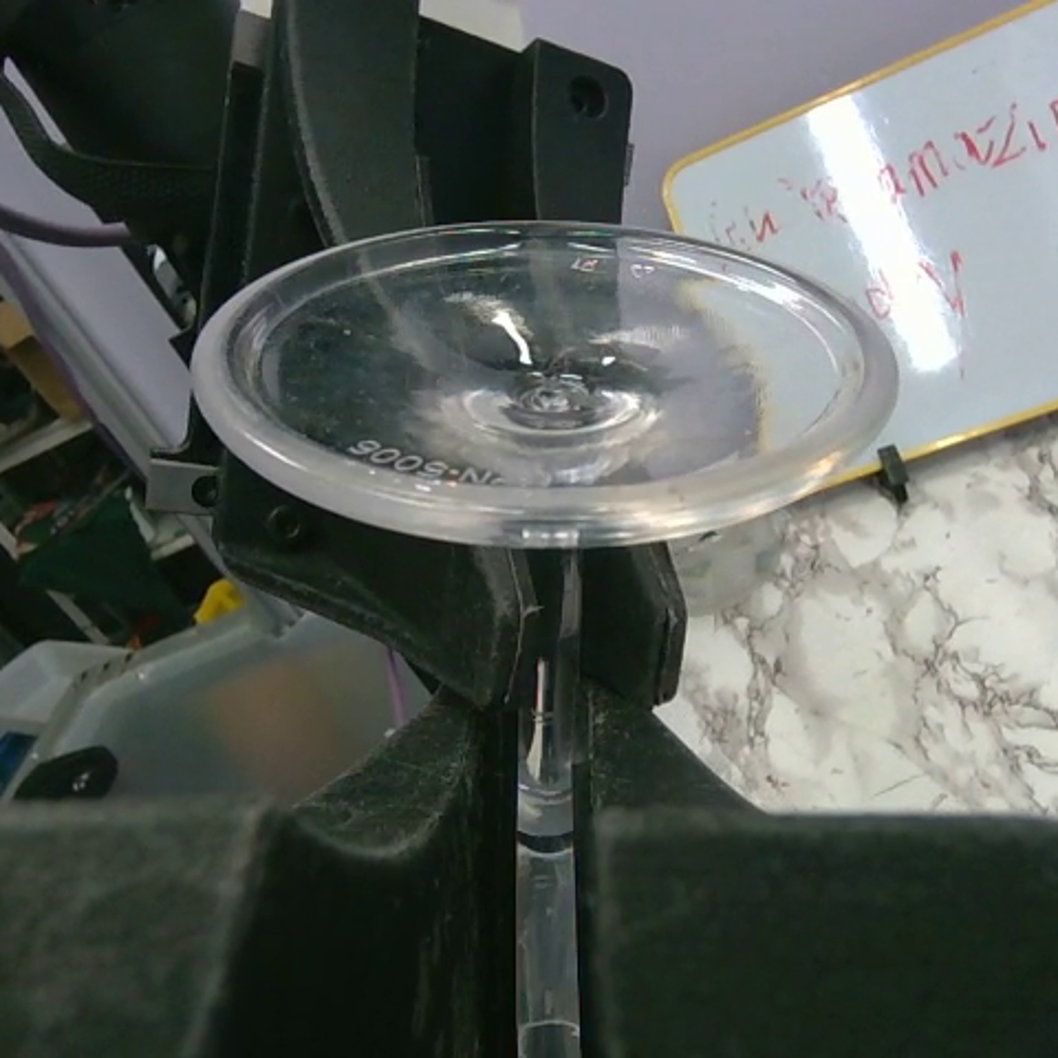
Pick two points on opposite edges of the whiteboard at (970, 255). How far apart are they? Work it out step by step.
Real size ~ 27.5 cm
Edge pixels: (889, 71), (1041, 413)
Apparent size = sqrt((1041 - 889)**2 + (413 - 71)**2) = 374 px
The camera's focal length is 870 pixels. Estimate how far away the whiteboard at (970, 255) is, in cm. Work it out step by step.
Depth = focal length * real size / apparent size = 870 * 27.5 / 374 = 64.0 cm
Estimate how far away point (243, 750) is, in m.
0.712
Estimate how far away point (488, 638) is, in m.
0.100
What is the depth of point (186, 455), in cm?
15.7
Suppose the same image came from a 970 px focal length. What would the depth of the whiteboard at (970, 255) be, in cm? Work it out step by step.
Depth = focal length * real size / apparent size = 970 * 27.5 / 374 = 71.3 cm
